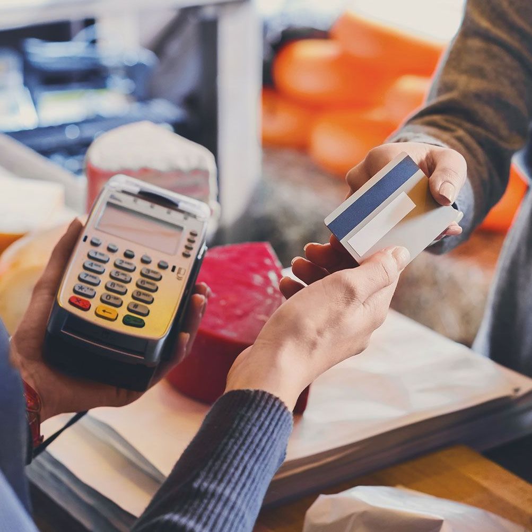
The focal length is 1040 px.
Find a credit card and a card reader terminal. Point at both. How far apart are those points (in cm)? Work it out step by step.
Credit card: pixel (391, 212), depth ≈ 70.0 cm
Card reader terminal: pixel (127, 284), depth ≈ 77.7 cm
Gap across the image ≈ 19.4 cm
Depth gap = 77.7 − 70.0 = 7.7 cm
Distance = √(gap across the image² + depth gap²) = √(19.4² + 7.7²) = 20.9 cm
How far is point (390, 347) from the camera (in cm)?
92.3
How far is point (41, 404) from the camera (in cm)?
77.2
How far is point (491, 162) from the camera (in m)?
0.94
